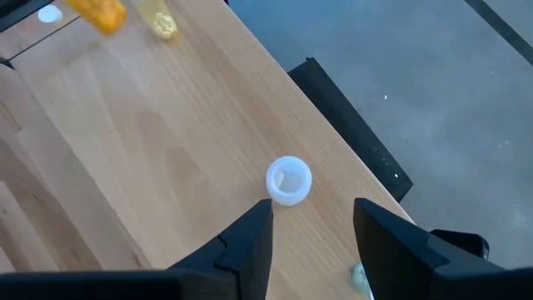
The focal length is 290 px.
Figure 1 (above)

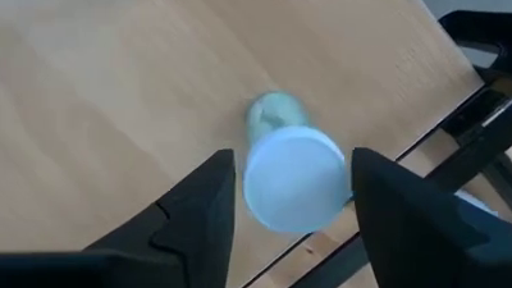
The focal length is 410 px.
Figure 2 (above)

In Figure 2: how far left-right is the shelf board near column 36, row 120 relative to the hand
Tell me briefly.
9.6 cm to the left, more or less.
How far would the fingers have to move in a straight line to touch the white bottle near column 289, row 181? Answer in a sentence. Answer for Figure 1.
It's 8.7 cm.
